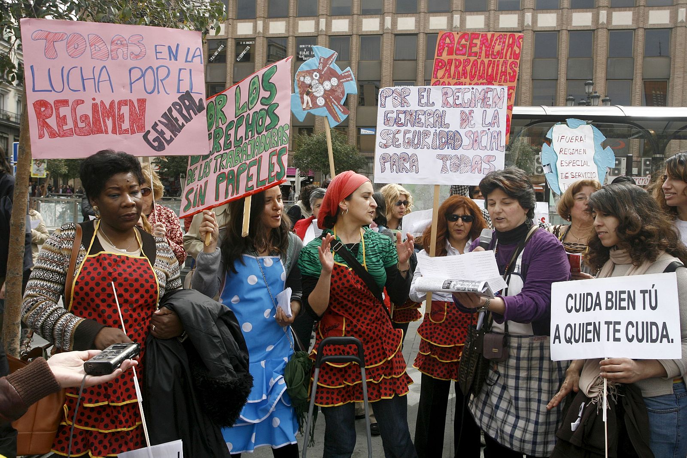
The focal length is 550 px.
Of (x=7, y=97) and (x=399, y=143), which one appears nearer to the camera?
(x=399, y=143)

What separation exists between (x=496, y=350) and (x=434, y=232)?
1131 mm

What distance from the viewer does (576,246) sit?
4203 mm

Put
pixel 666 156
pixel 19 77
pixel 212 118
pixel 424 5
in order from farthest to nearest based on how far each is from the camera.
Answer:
pixel 424 5 > pixel 666 156 > pixel 19 77 > pixel 212 118

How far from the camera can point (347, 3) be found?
39562mm

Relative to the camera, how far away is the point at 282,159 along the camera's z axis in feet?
10.6

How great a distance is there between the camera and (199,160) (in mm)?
3621

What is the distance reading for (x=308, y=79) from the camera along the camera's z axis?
617cm

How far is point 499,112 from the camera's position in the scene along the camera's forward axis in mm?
4016

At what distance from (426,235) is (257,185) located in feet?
5.62

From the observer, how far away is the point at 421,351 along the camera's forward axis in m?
3.88

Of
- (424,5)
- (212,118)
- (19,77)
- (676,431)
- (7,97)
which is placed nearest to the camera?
(676,431)

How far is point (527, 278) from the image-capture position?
9.26ft

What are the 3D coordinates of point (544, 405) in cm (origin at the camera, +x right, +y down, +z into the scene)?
(100, 88, 274)

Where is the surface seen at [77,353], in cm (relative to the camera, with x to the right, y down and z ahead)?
(-96, 45, 199)

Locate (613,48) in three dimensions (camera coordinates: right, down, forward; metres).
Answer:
(17.48, -11.69, 35.59)

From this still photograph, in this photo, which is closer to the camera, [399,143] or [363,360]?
[363,360]

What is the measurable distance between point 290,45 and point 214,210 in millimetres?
37981

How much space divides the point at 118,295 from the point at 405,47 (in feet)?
128

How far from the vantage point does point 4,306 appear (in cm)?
431

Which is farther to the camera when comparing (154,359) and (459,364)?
(459,364)

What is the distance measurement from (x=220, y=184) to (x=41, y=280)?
128 cm

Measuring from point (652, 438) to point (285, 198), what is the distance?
37.2 meters
